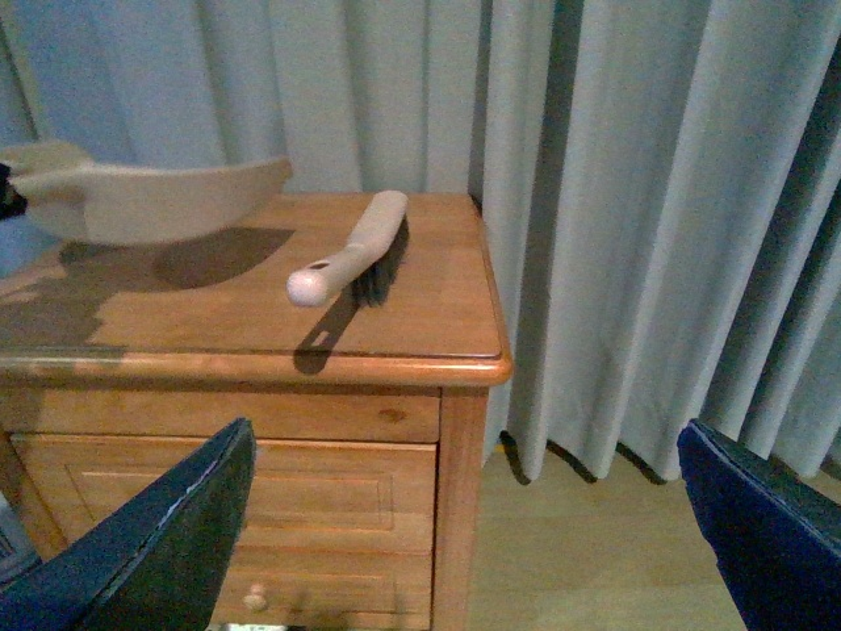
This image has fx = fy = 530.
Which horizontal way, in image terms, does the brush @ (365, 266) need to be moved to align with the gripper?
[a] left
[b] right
b

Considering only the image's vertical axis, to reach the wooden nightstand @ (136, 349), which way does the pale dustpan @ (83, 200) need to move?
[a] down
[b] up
a

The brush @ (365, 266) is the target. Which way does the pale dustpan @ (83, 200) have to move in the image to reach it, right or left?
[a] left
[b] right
b

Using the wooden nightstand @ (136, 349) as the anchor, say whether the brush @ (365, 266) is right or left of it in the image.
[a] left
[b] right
b

